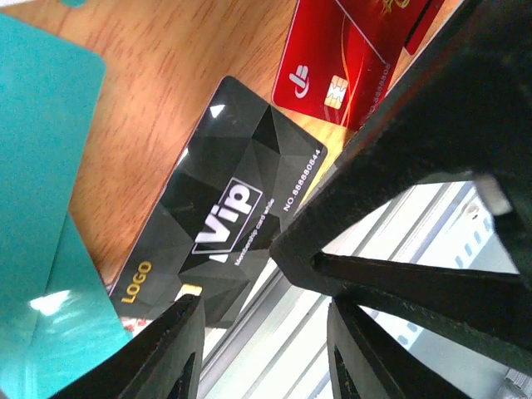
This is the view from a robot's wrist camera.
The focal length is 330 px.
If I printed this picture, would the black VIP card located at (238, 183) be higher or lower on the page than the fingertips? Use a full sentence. In the picture, the black VIP card located at (238, 183) appears higher than the fingertips.
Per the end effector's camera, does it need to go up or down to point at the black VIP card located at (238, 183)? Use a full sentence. In the wrist camera frame, the gripper points at the black VIP card located at (238, 183) by going up.
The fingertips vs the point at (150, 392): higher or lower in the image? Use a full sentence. In the image, the fingertips appear higher than the point at (150, 392).
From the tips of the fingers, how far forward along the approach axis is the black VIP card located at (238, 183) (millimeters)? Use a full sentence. To be level with the black VIP card located at (238, 183), the gripper must still advance 33 millimeters.
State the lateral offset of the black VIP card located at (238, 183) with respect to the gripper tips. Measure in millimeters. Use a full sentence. Taken left-right from the claw, the black VIP card located at (238, 183) is located 10 millimeters to the left.
